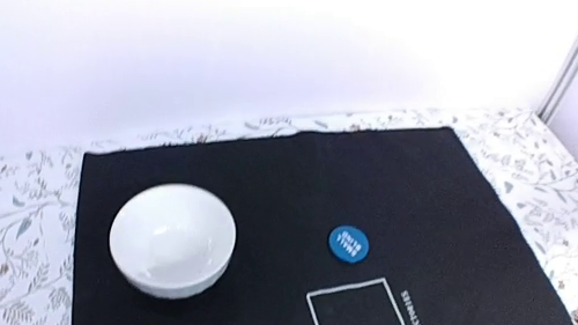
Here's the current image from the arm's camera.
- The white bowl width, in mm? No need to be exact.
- Just about 119 mm.
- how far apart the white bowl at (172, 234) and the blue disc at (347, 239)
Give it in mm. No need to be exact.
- It comes to 199 mm.
